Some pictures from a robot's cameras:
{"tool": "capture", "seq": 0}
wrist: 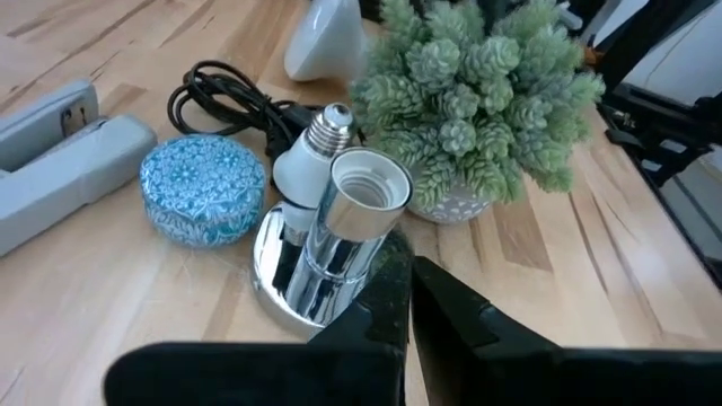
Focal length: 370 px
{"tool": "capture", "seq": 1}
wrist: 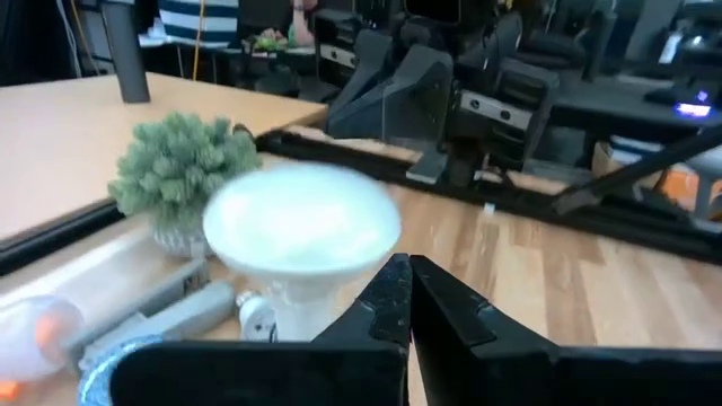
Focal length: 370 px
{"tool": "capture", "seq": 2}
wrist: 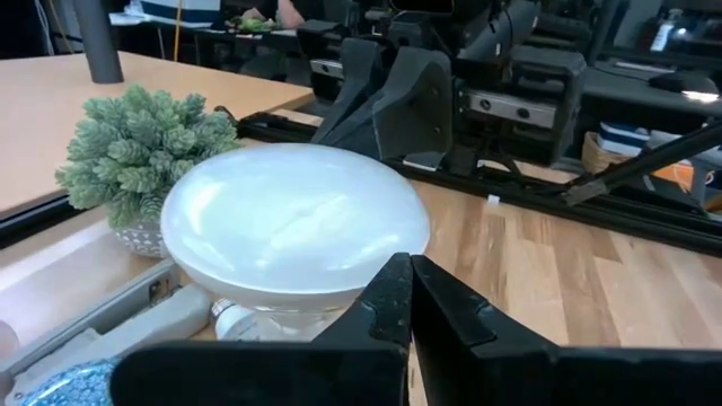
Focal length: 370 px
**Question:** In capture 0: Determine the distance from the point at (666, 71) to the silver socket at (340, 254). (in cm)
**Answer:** around 317.1 cm

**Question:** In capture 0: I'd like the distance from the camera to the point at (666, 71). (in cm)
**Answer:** around 241.7 cm

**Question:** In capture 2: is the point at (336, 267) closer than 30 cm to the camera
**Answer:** yes

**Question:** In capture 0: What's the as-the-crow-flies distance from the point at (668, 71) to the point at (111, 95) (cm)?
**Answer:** around 318.7 cm

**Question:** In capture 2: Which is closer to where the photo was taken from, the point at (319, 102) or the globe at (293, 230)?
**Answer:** the globe at (293, 230)

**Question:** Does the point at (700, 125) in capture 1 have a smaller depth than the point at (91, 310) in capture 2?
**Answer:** no

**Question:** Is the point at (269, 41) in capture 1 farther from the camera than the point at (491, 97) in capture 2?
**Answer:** yes

